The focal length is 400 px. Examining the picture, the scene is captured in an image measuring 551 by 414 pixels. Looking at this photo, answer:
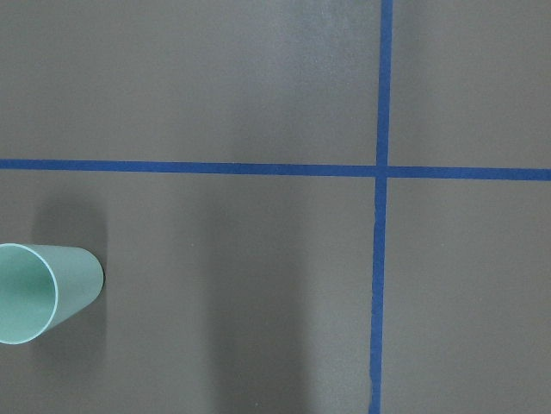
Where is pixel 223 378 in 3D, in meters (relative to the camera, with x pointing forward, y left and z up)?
(0.368, 0.049, -0.160)

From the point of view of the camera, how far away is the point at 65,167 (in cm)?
38.9

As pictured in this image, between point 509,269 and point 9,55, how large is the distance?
51.7 centimetres

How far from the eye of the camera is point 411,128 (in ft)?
1.158

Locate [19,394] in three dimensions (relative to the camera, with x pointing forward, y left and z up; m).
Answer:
(0.391, 0.254, -0.187)

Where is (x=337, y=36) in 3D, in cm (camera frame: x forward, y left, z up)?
(36.2, -5.7, 15.4)

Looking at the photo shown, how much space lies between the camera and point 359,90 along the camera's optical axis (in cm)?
35.9

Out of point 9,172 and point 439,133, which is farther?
point 9,172

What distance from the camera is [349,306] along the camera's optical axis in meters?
0.357

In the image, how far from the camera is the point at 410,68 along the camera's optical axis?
35.4cm

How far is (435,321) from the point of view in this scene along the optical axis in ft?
1.144

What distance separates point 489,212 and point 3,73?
0.484 m

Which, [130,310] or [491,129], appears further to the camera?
[130,310]

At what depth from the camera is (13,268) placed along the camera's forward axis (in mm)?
345

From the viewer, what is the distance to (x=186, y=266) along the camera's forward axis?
1.228 feet

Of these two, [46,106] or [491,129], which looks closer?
[491,129]

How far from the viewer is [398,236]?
0.353 metres

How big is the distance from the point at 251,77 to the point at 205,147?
79 mm

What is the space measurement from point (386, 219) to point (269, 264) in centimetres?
11.3

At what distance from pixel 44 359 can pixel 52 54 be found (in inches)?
11.82

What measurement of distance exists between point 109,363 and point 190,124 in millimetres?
241
